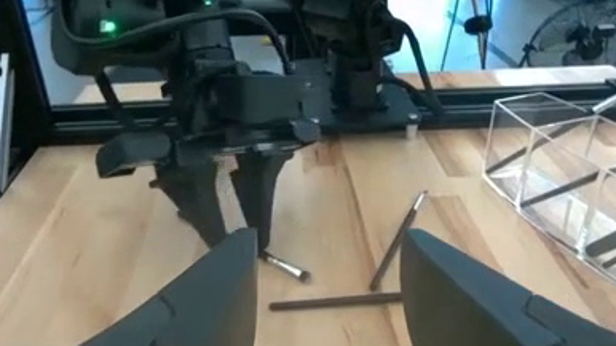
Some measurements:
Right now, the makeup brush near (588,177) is 33.6 centimetres from the gripper tips.
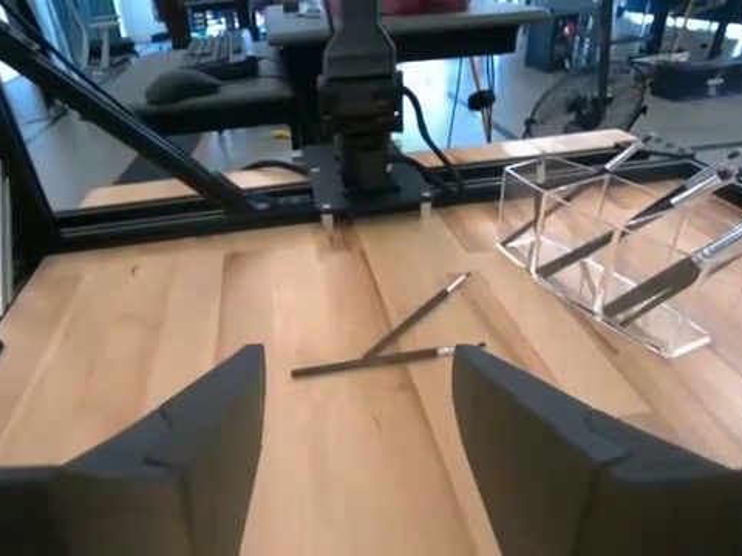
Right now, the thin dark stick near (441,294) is 32.5 centimetres from the gripper tips.
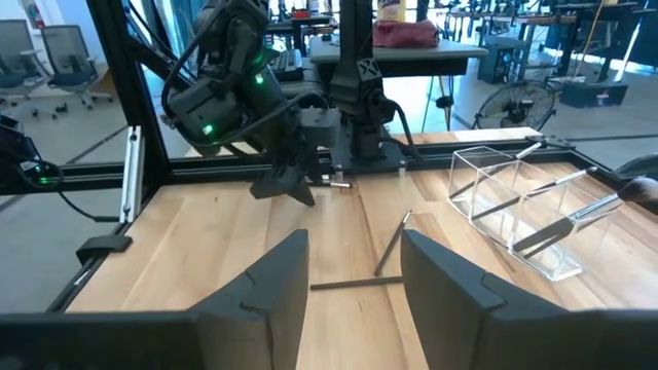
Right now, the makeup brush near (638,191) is 32.6 centimetres from the gripper tips.
